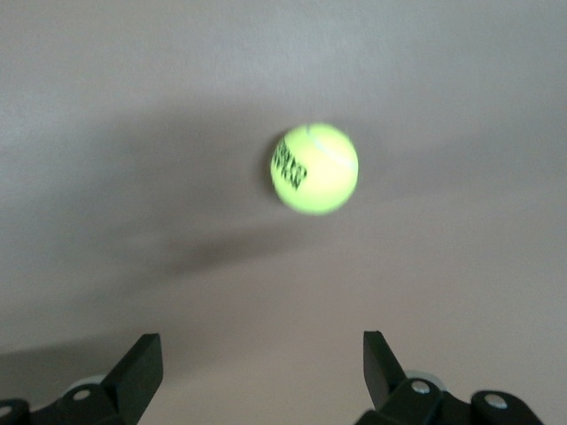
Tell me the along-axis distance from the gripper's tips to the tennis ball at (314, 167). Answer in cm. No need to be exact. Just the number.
9
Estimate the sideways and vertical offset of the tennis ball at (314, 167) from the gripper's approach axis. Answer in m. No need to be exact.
right: 0.03 / up: 0.08
